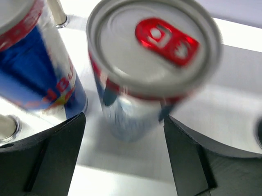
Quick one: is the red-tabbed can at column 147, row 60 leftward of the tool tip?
No.
